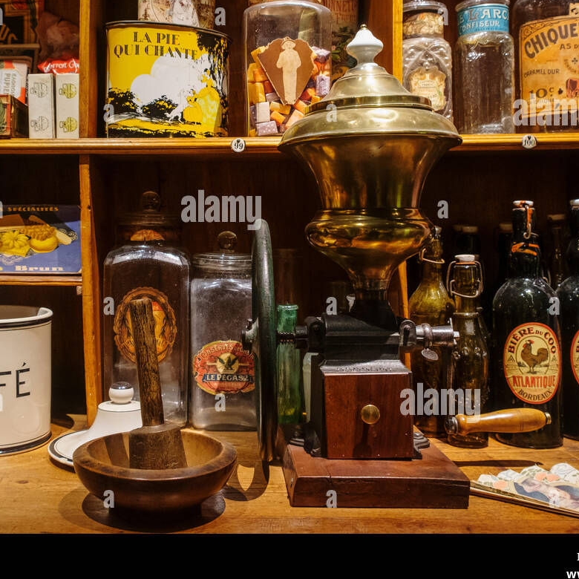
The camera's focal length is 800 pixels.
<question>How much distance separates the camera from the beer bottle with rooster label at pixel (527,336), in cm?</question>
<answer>93.3 cm</answer>
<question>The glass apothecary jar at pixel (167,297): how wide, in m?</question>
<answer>0.109 m</answer>
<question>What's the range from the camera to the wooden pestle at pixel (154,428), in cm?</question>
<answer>79.7 cm</answer>
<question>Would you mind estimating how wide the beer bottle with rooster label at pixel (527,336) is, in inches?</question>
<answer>3.0 in</answer>
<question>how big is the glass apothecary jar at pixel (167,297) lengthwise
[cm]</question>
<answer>28.8 cm</answer>
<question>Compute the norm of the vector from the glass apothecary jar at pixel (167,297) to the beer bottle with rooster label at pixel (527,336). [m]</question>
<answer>0.437 m</answer>
